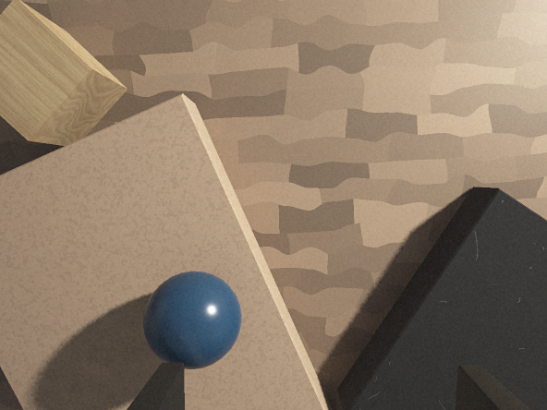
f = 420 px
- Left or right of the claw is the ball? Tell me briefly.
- Confirmed: left.
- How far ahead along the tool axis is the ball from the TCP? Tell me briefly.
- 6.0 centimetres in the pointing direction.
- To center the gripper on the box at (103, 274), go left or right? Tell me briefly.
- Left.
